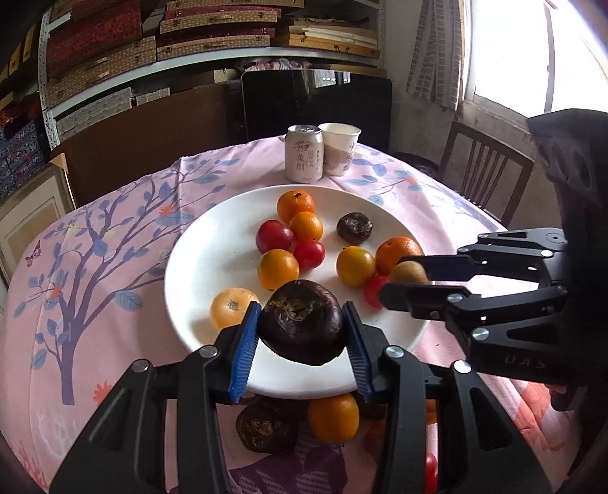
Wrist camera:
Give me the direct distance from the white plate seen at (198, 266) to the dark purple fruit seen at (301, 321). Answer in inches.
approx. 6.2 inches
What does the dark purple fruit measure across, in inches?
approx. 1.7 inches
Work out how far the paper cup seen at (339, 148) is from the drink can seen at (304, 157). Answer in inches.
approx. 2.6 inches
